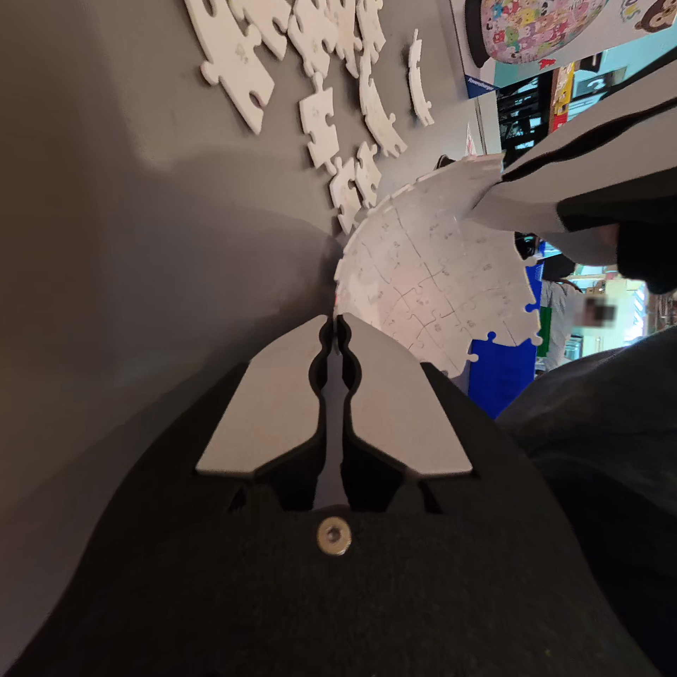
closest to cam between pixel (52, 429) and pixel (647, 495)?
pixel (52, 429)

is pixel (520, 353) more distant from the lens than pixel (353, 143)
Yes.

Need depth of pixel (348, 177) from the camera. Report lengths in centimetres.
Its depth is about 16.2 cm.

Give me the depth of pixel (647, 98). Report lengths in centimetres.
Maybe 10.5 cm.

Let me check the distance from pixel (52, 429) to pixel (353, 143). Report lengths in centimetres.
I'd say 18.7 cm.

